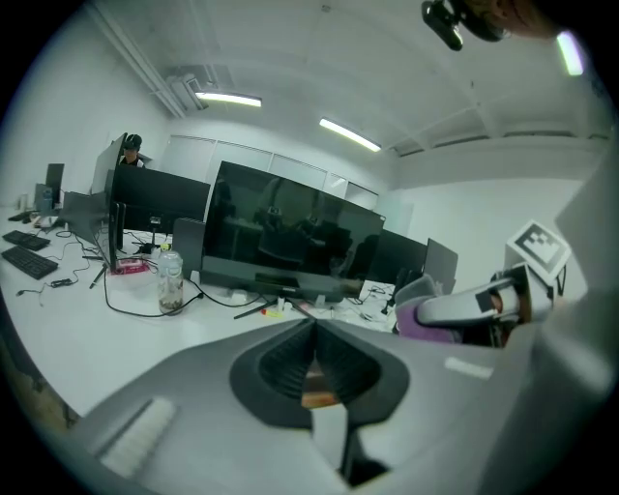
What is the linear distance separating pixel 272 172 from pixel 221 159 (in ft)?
3.594

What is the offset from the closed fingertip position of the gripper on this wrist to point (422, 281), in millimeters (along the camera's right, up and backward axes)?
(120, 13, -35)

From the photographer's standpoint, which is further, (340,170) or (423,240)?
(340,170)

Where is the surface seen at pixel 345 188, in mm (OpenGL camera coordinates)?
(782, 1401, -3257)

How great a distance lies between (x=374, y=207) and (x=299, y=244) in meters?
3.740

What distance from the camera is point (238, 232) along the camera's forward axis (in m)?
0.421

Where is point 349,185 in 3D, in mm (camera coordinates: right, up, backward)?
(894, 1506, -3314)

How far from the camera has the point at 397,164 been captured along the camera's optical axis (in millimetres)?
3522

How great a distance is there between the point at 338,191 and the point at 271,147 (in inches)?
69.72

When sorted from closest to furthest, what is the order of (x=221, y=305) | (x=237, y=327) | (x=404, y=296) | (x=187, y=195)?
1. (x=404, y=296)
2. (x=237, y=327)
3. (x=221, y=305)
4. (x=187, y=195)

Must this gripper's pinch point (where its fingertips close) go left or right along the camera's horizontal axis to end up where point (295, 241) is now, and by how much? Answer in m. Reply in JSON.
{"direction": "left", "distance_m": 0.064}

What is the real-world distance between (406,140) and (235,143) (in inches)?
154.72

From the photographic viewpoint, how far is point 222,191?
1.258ft

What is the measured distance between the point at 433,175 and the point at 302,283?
363.1 cm

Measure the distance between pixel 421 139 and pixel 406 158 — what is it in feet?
2.522

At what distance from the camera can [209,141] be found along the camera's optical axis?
7.255 ft

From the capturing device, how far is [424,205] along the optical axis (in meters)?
2.555

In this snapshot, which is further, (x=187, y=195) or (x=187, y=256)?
(x=187, y=195)

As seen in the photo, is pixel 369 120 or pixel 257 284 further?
pixel 369 120

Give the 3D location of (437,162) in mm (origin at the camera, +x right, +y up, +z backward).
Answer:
(2705, 1832, -2317)

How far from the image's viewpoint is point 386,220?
3.309 meters

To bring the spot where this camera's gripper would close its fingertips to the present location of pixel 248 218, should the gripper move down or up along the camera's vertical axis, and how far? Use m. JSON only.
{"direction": "up", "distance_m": 0.140}

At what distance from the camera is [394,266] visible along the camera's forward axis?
98.5 centimetres

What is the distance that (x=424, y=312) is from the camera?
0.388 feet

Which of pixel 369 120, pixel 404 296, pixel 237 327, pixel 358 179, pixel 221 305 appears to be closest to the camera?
pixel 404 296

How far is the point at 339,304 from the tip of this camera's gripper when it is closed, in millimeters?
667

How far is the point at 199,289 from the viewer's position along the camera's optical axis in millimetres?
455
